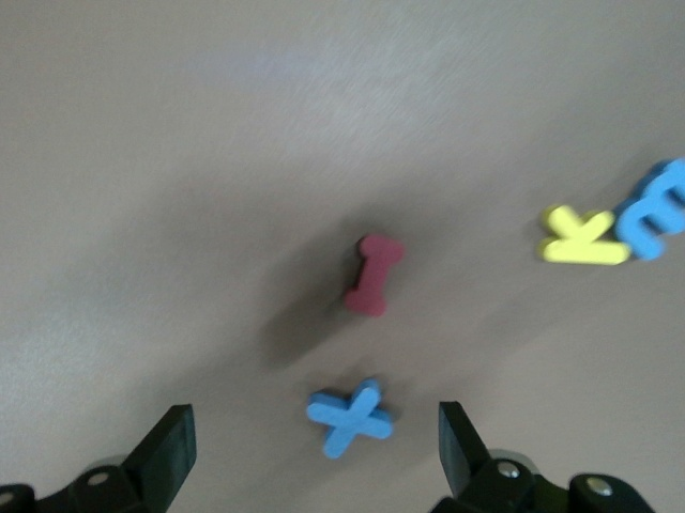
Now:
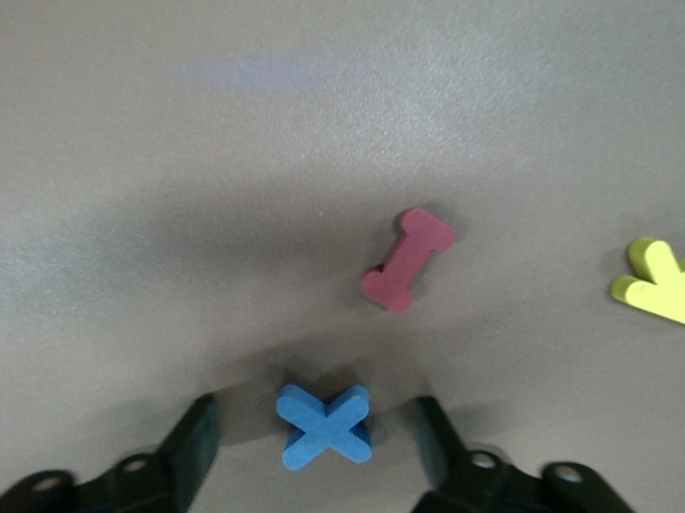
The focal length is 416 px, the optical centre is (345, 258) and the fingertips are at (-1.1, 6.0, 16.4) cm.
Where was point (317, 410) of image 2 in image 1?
[340, 407]
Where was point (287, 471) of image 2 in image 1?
[331, 460]
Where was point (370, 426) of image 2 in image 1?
[385, 407]
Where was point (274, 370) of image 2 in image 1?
[298, 386]
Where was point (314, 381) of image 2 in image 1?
[332, 385]
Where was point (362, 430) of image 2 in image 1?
[379, 411]
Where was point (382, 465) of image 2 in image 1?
[403, 437]
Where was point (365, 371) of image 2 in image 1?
[369, 365]
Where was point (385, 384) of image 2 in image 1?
[387, 372]
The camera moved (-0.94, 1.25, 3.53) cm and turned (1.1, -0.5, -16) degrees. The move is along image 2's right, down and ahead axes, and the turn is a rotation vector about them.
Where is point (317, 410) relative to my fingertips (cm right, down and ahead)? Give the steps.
Same point in image 1: (340, 407)
Lens distortion: small
Corrected for the turn = (340, 407) rotated by (-1.1, 0.5, 16) degrees = (301, 409)
Disparity in x = 301 - 317 = -16 px
Pixels from centre = 301 - 345 = -44 px
Depth = (focal length * move right - pixels from centre * move ahead) / disparity = (416 * (-0.94) - (-44) * 3.53) / (-16) = (-391.04 - (-155.32)) / (-16) = -235.72 / (-16) = 14.7 cm
Right of the camera = (x - centre x) * depth / focal length = (317 - 345) * 14.7 / 416 = -1.0 cm
Down from the camera = (y - centre y) * depth / focal length = (410 - 258) * 14.7 / 416 = 5.4 cm
Offset = (right, down, depth) - fingertips = (-1.0, 5.4, 14.7) - (-1.1, 6.0, 16.4) = (0.1, -0.6, -1.7) cm
If I closed now, would that point be between the fingertips? yes
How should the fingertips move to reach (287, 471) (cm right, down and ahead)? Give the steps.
Same point in image 1: (331, 460)
Lens distortion: small
Corrected for the turn = (331, 460) rotated by (-1.1, 0.5, 16) degrees = (278, 458)
Disparity in y = 458 - 471 = -13 px
Pixels from centre = 458 - 258 = 200 px
Depth = (focal length * move down - pixels from centre * move ahead) / disparity = (416 * 1.25 - 200 * 3.53) / (-13) = (520 - 706) / (-13) = -186 / (-13) = 14.3 cm
Right of the camera = (x - centre x) * depth / focal length = (287 - 345) * 14.3 / 416 = -2.0 cm
Down from the camera = (y - centre y) * depth / focal length = (471 - 258) * 14.3 / 416 = 7.3 cm
Offset = (right, down, depth) - fingertips = (-2.0, 7.3, 14.3) - (-1.1, 6.0, 16.4) = (-0.9, 1.3, -2.1) cm
If I closed now, would that point be between the fingertips? maybe
